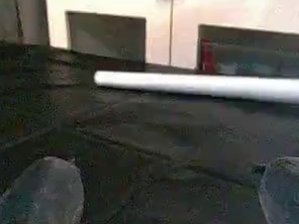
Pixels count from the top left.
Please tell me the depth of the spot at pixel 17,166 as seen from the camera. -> Around 42.5 cm
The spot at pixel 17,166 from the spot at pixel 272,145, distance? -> Around 29.0 cm
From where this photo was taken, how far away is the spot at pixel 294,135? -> Around 49.4 cm
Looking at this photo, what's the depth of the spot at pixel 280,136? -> Around 49.1 cm
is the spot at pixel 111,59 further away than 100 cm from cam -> No
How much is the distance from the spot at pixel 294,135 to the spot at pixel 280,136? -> Around 1.9 cm
